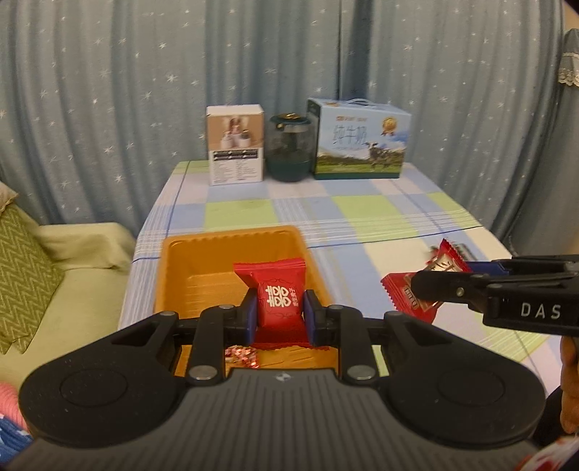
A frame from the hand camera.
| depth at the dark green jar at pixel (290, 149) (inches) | 26 |
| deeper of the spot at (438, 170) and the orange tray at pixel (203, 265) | spot at (438, 170) |
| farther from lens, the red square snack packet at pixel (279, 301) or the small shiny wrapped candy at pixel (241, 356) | small shiny wrapped candy |
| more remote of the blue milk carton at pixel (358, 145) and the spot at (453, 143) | spot at (453, 143) |
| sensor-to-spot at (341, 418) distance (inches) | 2 |
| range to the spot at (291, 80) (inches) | 30 |
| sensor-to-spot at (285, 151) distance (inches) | 26 |
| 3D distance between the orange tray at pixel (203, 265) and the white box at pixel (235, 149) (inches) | 13 |
